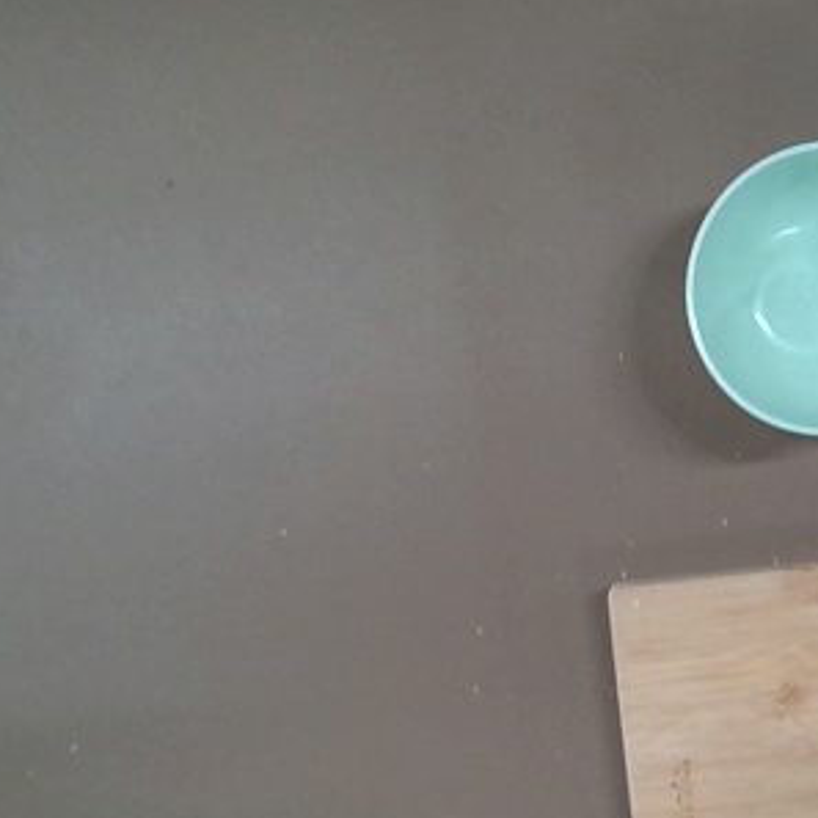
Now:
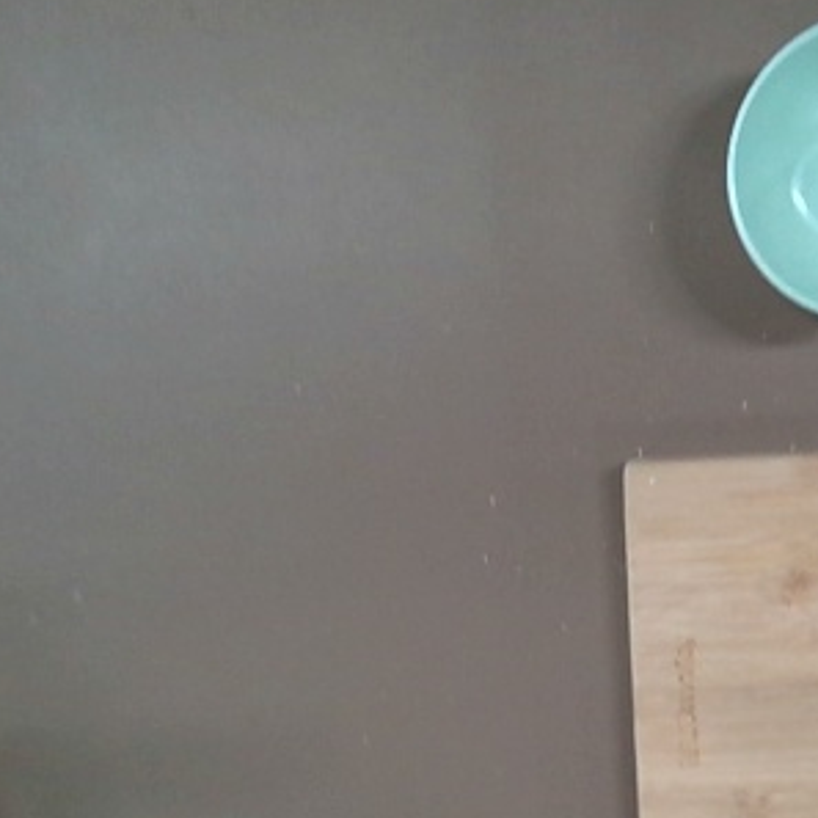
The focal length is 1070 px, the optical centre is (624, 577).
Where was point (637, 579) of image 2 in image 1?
[628, 702]
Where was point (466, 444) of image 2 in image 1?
[451, 577]
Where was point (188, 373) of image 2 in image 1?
[176, 523]
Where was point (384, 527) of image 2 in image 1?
[374, 663]
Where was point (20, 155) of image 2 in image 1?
[11, 327]
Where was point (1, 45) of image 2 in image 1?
out of view
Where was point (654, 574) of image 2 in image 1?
[645, 696]
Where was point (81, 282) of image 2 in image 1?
[71, 442]
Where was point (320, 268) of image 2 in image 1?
[301, 415]
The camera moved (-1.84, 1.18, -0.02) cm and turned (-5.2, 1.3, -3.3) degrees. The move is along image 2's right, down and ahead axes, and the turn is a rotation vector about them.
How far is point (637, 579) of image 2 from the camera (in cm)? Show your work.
Match in image 1: (628, 702)
Lens distortion: small
Corrected for the turn = (628, 702) rotated by (5.2, -1.3, 3.3) degrees = (599, 604)
Disparity in x = 599 − 637 = -38 px
Pixels from centre = 599 − 624 = -25 px
Depth = (focal length × move right − pixels from centre × move ahead) / disparity = (1070 × (-1.84) − (-25) × (-0.02)) / (-38) = (-1968.8 − 0.5) / (-38) = -1969.3 / (-38) = 51.8 cm
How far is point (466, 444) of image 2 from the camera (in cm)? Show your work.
Match in image 1: (451, 577)
Lens distortion: small
Corrected for the turn = (451, 577) rotated by (5.2, -1.3, 3.3) degrees = (428, 469)
Disparity in x = 428 − 466 = -38 px
Pixels from centre = 428 − 624 = -196 px
Depth = (focal length × move right − pixels from centre × move ahead) / disparity = (1070 × (-1.84) − (-196) × (-0.02)) / (-38) = (-1968.8 − 3.92) / (-38) = -1972.72 / (-38) = 51.9 cm
